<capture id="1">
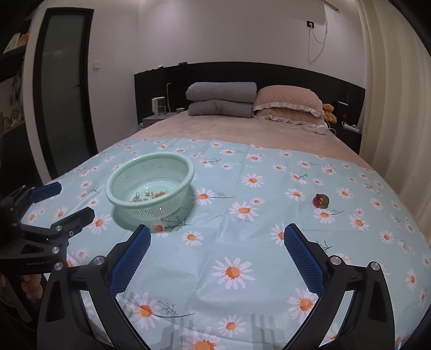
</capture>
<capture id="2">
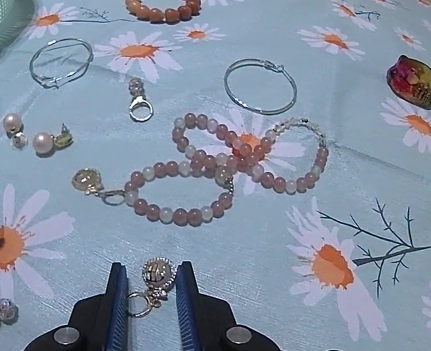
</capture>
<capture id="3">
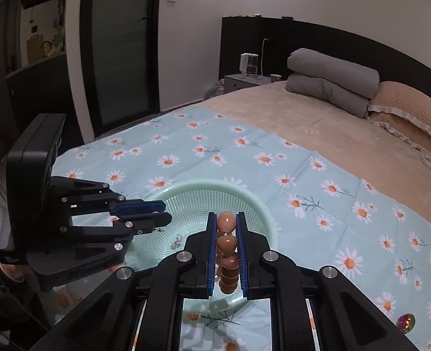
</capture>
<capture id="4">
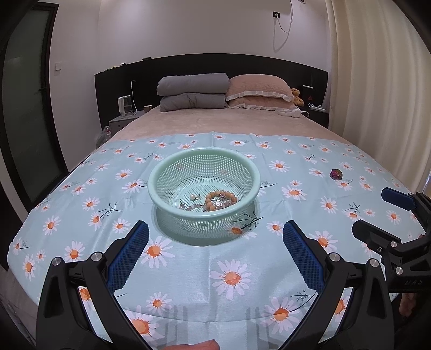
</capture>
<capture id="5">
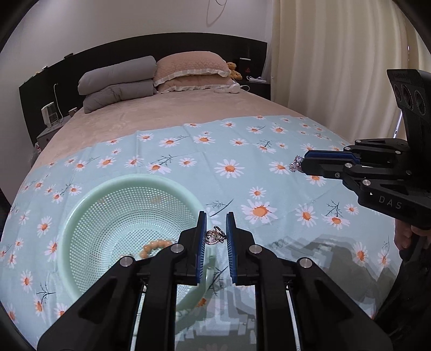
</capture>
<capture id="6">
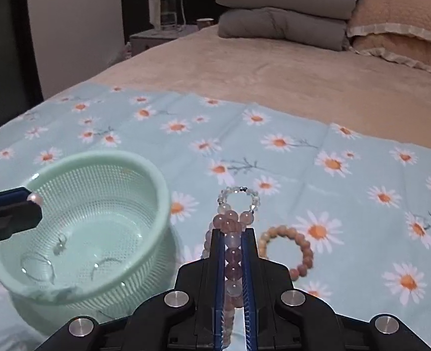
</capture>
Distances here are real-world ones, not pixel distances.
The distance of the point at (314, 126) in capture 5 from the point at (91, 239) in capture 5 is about 91.9 cm.
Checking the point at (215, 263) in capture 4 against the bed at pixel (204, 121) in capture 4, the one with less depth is the point at (215, 263) in capture 4.
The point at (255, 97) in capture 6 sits 69.7 cm from the camera.
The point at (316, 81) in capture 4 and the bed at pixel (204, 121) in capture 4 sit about 169.2 cm from each other.
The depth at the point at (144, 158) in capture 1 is 41.4 cm.
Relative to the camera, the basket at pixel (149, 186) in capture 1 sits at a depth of 42.5 cm.
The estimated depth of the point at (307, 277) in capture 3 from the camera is 6.9 cm.
